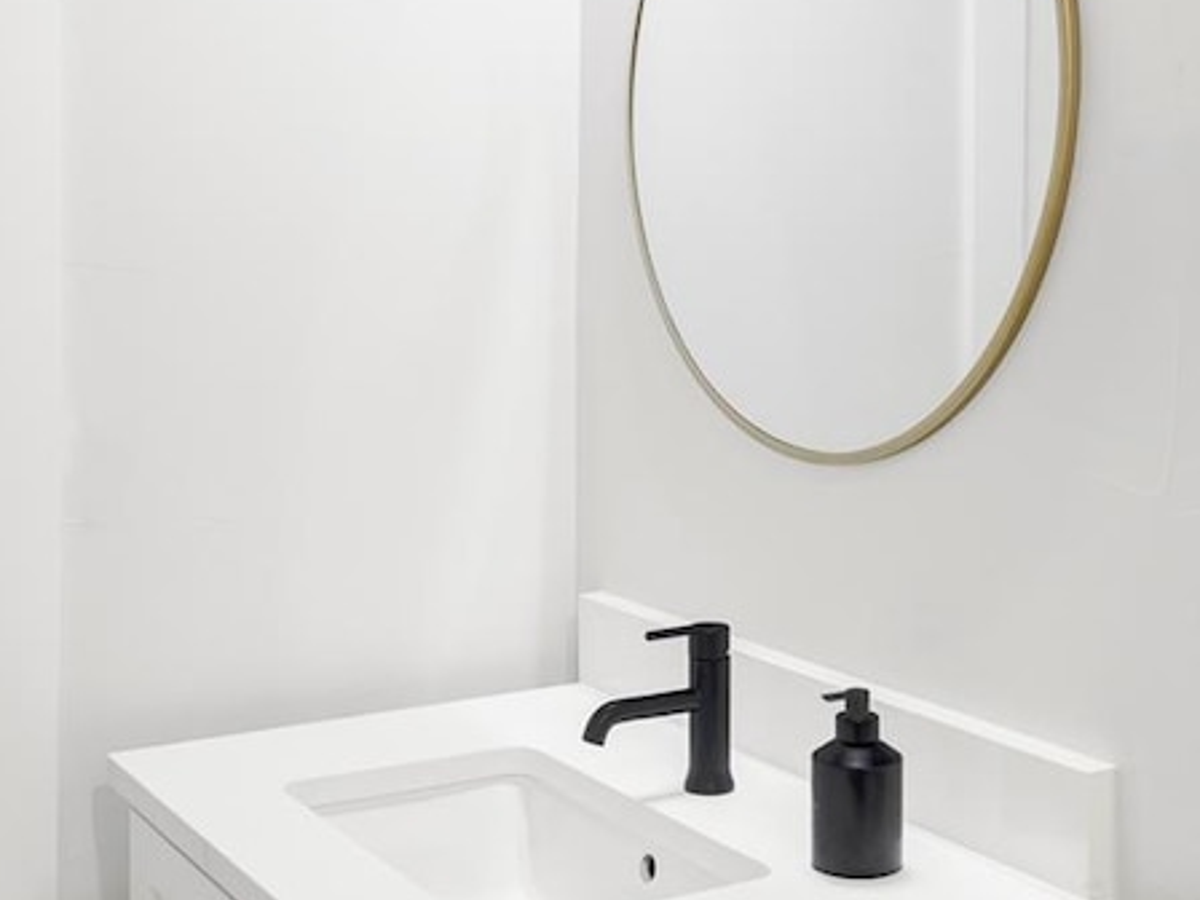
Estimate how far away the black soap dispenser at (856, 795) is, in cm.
143.2
